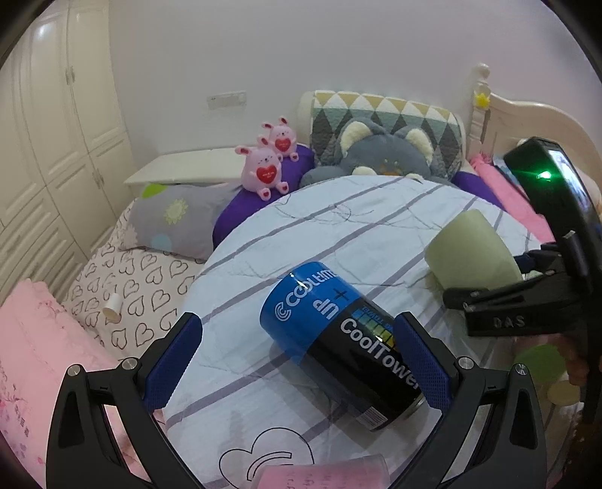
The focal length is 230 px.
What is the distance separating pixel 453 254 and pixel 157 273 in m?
0.930

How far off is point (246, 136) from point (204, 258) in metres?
0.729

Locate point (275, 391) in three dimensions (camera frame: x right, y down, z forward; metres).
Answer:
(-0.014, 0.102, 0.141)

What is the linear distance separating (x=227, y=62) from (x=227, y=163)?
0.560 m

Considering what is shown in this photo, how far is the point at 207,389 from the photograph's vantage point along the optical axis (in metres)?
0.140

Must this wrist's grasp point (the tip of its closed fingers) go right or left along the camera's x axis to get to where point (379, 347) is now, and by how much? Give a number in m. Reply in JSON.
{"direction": "right", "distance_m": 0.043}

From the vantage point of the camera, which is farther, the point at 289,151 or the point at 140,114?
the point at 140,114

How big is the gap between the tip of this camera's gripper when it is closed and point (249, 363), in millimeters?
69

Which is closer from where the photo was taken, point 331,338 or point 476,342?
point 331,338

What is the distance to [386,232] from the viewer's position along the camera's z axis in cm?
26.0

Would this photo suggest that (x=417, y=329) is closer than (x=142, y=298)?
Yes

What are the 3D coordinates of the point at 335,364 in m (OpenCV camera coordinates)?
(0.021, 0.062, 0.110)

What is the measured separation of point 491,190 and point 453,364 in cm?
94.5

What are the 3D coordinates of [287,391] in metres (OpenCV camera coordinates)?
(-0.006, 0.102, 0.141)

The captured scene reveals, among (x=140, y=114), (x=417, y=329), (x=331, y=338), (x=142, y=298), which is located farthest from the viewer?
(x=140, y=114)

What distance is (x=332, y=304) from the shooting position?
4.93 inches

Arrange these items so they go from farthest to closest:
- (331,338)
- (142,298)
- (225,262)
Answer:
1. (142,298)
2. (225,262)
3. (331,338)

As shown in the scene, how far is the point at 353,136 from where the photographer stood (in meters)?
0.761

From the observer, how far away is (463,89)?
0.669 m

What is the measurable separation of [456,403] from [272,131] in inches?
32.65

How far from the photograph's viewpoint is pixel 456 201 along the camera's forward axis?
31.0 centimetres

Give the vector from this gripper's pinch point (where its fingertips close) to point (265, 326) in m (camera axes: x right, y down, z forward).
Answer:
(-0.020, 0.018, 0.016)

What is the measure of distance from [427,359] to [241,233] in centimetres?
23.8

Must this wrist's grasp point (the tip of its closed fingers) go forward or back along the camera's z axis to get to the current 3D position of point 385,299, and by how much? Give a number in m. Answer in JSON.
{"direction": "forward", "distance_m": 0.063}

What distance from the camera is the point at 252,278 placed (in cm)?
21.8

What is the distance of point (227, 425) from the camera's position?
12.0 cm

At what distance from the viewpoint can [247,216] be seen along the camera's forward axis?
0.546 metres
